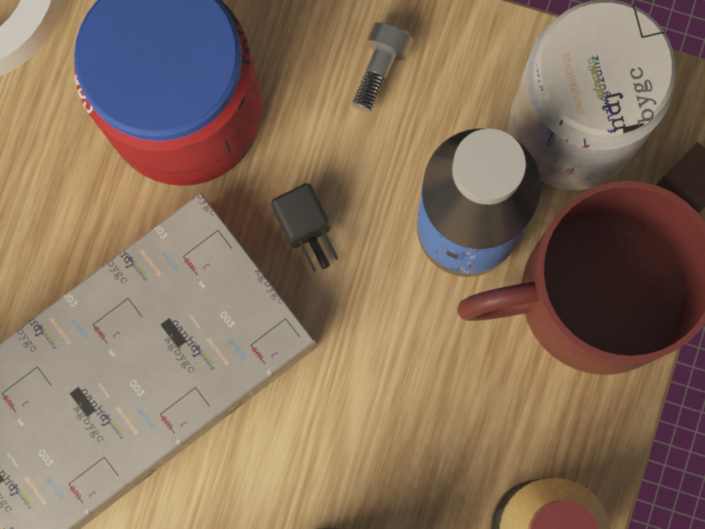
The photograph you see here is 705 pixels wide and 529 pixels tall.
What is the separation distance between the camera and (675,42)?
1.661 m

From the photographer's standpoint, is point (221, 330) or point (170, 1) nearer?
point (170, 1)

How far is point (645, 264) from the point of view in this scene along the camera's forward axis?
0.859m

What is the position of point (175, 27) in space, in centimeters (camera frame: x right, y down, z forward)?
(-8.1, -10.8, 76.4)

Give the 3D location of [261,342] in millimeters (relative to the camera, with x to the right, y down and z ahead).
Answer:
(-45, 38, 822)

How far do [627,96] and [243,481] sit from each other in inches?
10.94

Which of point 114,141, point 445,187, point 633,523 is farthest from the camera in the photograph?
point 633,523

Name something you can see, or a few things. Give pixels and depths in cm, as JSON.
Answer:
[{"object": "jar", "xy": [593, 92], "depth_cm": 74.3}, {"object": "block", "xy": [688, 178], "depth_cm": 84.3}]

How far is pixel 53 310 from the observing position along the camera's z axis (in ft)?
2.707

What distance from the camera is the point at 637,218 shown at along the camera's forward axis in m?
0.851

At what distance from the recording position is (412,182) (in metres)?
0.870

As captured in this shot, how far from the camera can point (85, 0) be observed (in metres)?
0.886

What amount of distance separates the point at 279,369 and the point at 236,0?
202mm

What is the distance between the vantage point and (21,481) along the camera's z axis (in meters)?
0.814

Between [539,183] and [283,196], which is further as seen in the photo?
[283,196]

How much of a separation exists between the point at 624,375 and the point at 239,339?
198mm

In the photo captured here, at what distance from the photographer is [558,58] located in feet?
2.446

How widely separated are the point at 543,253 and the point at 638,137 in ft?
0.227
